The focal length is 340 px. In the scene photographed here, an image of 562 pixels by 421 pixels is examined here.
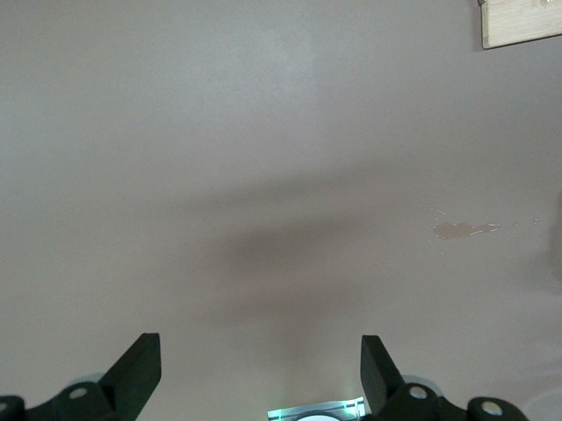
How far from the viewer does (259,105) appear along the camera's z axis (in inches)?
20.14

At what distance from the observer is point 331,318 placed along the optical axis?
622mm

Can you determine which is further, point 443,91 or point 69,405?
point 443,91

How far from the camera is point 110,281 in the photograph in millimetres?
588

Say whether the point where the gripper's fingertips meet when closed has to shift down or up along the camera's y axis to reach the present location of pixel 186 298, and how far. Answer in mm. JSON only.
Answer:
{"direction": "down", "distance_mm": 87}

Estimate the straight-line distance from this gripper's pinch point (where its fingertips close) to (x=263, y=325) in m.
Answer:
0.480

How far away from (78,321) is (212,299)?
248mm

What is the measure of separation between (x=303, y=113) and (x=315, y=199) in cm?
13.7

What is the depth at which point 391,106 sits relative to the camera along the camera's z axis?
51.8 cm

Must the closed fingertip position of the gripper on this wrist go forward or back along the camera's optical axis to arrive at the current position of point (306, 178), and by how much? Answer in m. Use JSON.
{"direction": "forward", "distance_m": 0.382}

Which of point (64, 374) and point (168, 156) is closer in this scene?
point (168, 156)

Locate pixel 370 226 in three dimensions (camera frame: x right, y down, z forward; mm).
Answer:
(145, 21, 573)

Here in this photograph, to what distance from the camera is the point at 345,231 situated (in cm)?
57.4

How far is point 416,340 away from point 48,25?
787 mm

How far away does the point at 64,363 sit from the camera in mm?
634

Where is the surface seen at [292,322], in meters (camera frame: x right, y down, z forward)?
(0.017, 0.198, 0.622)

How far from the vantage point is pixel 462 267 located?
60.0 centimetres

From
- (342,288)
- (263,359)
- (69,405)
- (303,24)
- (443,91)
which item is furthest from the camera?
(263,359)

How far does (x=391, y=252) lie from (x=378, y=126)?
214 mm

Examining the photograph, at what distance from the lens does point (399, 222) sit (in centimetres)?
57.2

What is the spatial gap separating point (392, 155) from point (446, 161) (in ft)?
0.292

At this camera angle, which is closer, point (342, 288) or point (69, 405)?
point (69, 405)

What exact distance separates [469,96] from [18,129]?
68.8 centimetres

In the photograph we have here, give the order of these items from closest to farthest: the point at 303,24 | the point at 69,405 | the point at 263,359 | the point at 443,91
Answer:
the point at 69,405, the point at 303,24, the point at 443,91, the point at 263,359

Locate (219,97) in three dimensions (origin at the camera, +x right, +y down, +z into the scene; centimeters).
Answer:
(-9.6, -17.4, 50.6)

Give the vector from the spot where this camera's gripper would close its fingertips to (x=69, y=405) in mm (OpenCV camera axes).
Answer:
(-52, -7, -66)

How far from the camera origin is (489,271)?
604mm
